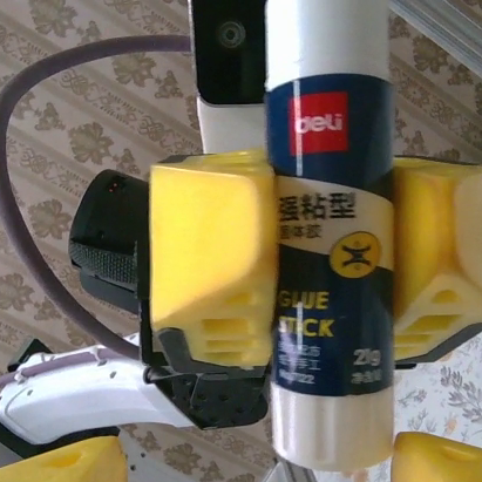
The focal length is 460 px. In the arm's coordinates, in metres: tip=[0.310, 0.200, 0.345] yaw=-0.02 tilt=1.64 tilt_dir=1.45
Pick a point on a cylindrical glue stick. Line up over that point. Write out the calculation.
Cylindrical glue stick: pixel (328, 102)
Where the gripper would land: right of the picture
Offset right in the picture: about 0.064 m (measured parallel to the ground, though from here the point appears left of the landing spot)
Offset up in the picture: about 0.006 m
Picture right, in the arm's axes = (cos(yaw), sin(yaw)) = (cos(-0.02), sin(-0.02)) = (1.000, -0.020)
Picture up, in the arm's axes = (-sin(yaw), cos(yaw)) = (0.020, 1.000)
Move = offset right * picture right + offset up * picture up = 0.064 * (1.000, -0.020) + 0.006 * (0.020, 1.000) = (0.064, 0.005) m
Goal = tip + move = (0.310, 0.200) + (0.064, 0.005) = (0.374, 0.205) m
Distance to move = sqrt(0.064^2 + 0.005^2) = 0.064 m
Lined up already (within 0.02 m)? 0.064 >= 0.02, so no
